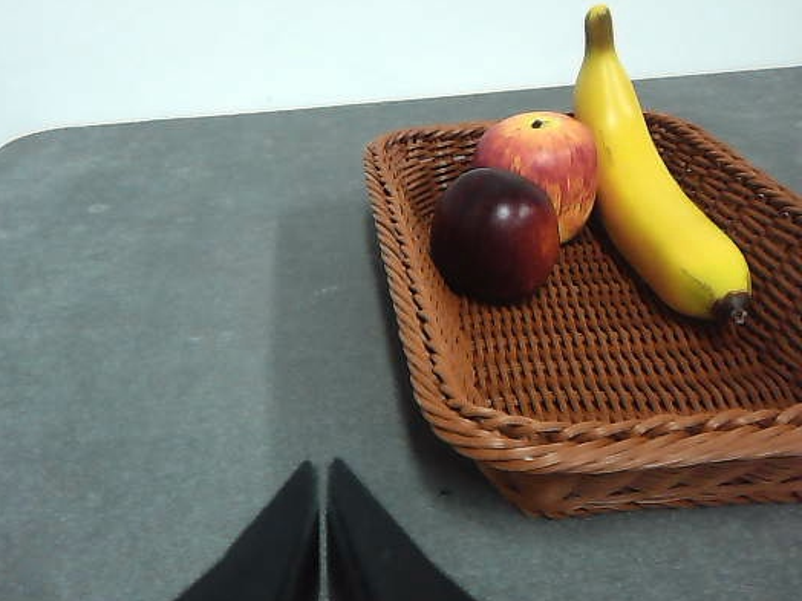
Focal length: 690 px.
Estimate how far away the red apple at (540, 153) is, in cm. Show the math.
Real size ≈ 6.8 cm
Edge pixels: (502, 120), (595, 202)
Size in the image = √((595 − 502)² + (202 − 120)²) = 124 px
Depth = focal length × real size / size in the image = 690 × 6.8 / 124 = 37.8 cm
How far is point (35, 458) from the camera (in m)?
0.302
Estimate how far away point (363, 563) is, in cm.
8.6
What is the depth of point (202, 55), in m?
0.667
